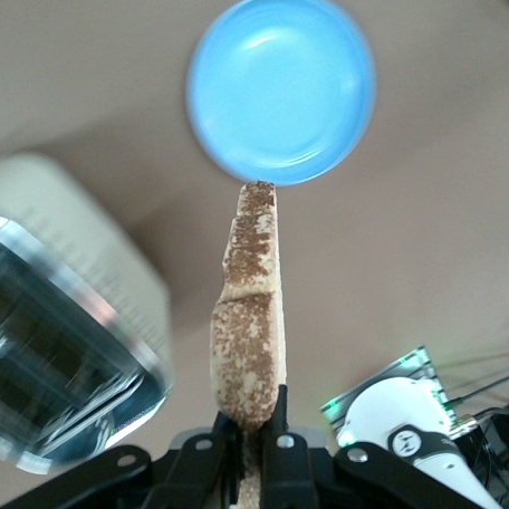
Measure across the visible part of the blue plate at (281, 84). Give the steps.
Real size ~ 21.0 cm
Opposite edges: (186, 87), (374, 87)
Size in the image = 374 - 186 = 188 px
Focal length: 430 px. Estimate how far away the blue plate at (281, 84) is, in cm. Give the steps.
Distance = focal length * real size / size in the image = 430 * 21.0 / 188 = 48.0 cm
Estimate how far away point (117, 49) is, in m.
0.430
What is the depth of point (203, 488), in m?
0.093
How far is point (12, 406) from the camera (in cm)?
35.0
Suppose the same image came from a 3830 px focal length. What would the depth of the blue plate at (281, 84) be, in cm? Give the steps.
Distance = focal length * real size / size in the image = 3830 * 21.0 / 188 = 427.8 cm
